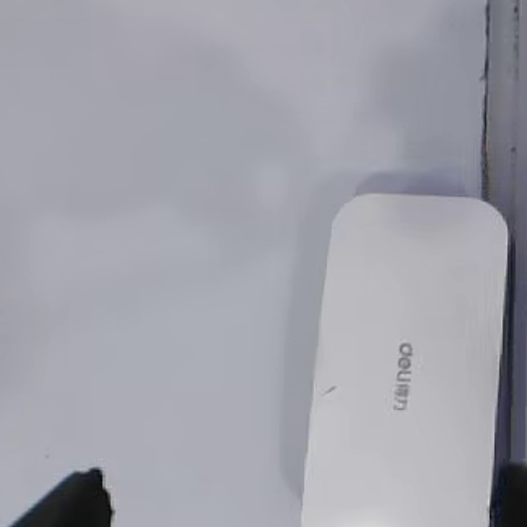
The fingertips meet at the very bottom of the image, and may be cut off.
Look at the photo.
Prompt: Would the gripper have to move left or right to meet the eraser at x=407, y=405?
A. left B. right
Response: B.

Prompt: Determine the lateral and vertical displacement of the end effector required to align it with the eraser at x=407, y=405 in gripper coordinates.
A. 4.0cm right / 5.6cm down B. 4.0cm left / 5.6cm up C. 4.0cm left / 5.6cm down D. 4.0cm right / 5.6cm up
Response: A.

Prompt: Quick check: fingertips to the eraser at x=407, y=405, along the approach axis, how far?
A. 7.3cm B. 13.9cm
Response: B.

